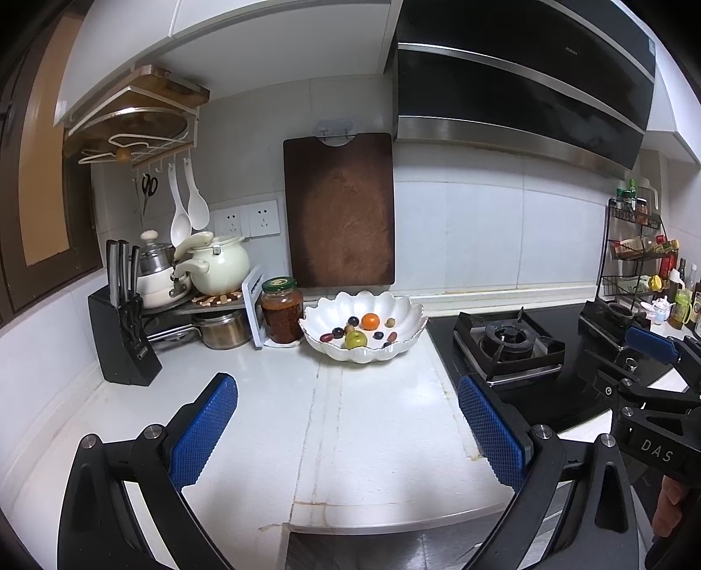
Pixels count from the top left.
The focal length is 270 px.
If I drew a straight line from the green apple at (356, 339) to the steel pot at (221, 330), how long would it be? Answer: 32.1 cm
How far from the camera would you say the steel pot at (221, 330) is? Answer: 58.8 cm
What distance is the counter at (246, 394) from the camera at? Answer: 46.2 cm
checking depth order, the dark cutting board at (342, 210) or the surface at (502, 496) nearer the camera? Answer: the surface at (502, 496)
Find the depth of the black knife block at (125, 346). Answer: 42.1 cm
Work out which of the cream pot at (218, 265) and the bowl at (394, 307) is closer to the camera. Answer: the cream pot
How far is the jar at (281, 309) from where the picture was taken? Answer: 58.5 cm
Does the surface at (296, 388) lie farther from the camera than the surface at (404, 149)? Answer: no
